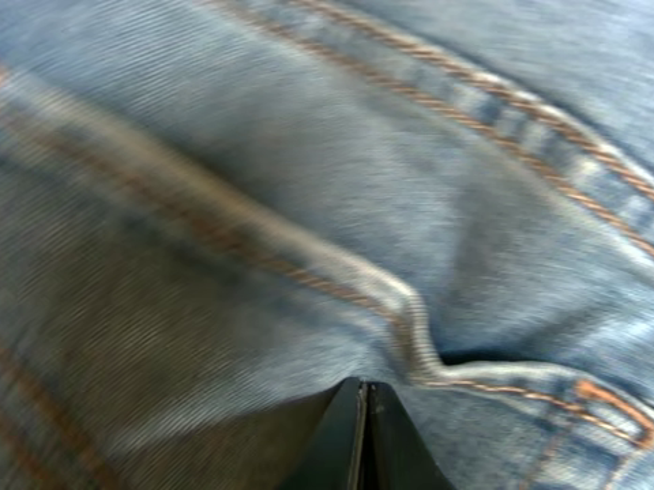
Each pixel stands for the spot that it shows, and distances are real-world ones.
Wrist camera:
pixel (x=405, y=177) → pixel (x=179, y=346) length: 3.1 inches
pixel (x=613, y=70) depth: 5.3 inches
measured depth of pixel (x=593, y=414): 4.7 inches
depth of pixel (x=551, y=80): 5.2 inches
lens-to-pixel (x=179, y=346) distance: 4.8 inches
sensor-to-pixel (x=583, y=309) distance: 4.8 inches
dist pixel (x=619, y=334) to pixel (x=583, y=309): 0.5 inches
